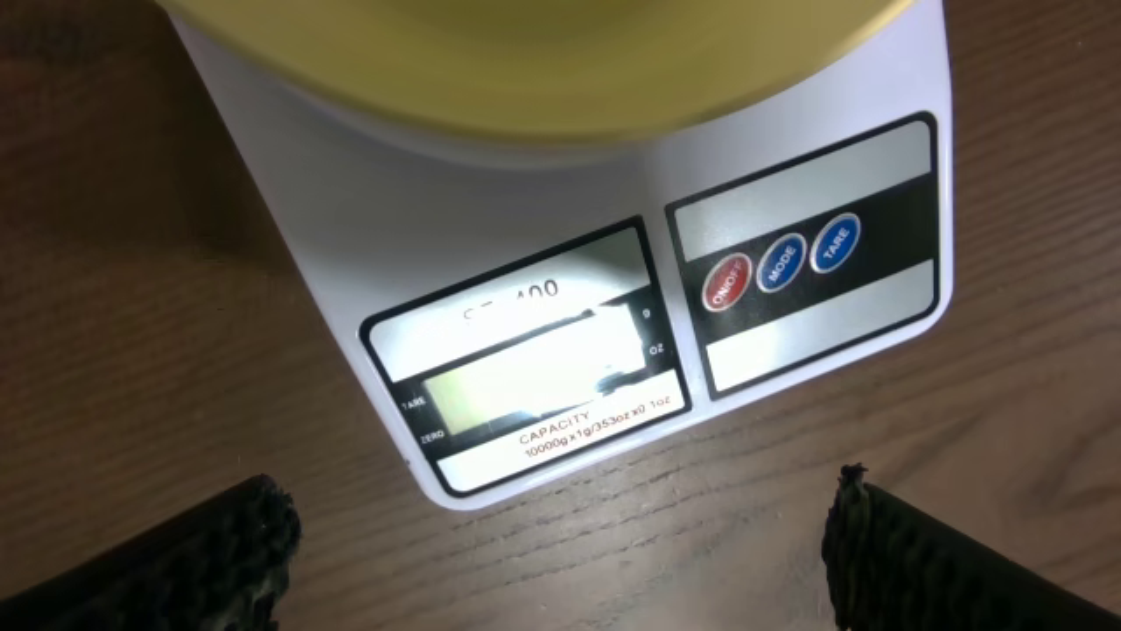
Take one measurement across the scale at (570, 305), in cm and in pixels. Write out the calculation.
Physical size ≈ 15.9 cm
Opposite edges: (299, 264), (952, 248)
Size in pixels = sqrt((952 - 299)^2 + (264 - 248)^2) = 653 px
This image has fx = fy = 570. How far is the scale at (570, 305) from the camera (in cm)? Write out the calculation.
Distance from the camera = focal length * physical size / size in pixels = 570 * 15.9 / 653 = 13.9 cm
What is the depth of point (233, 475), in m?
0.154
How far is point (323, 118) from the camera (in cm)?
11.0
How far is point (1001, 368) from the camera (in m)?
0.182
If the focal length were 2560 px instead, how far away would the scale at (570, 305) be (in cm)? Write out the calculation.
Distance from the camera = focal length * physical size / size in pixels = 2560 * 15.9 / 653 = 62.3 cm
